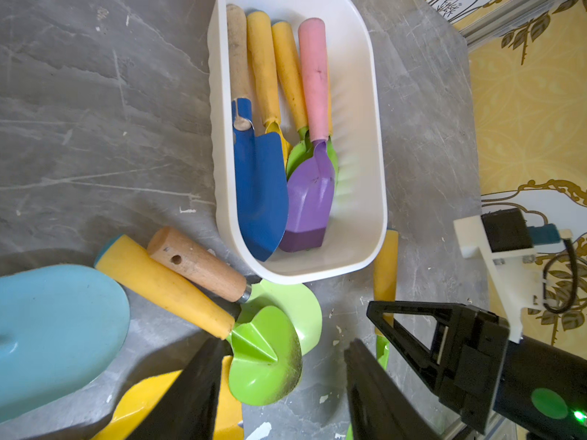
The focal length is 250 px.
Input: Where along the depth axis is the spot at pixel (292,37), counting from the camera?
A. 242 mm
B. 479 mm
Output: A.
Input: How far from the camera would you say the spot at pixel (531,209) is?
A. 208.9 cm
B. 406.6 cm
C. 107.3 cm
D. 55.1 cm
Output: D.
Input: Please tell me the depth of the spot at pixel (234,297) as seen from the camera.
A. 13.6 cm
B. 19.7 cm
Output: B.
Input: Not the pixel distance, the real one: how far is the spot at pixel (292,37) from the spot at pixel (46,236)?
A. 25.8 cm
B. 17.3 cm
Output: A.
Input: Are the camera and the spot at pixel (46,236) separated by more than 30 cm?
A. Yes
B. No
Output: B.
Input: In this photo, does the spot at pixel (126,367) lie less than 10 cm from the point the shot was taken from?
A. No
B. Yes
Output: A.
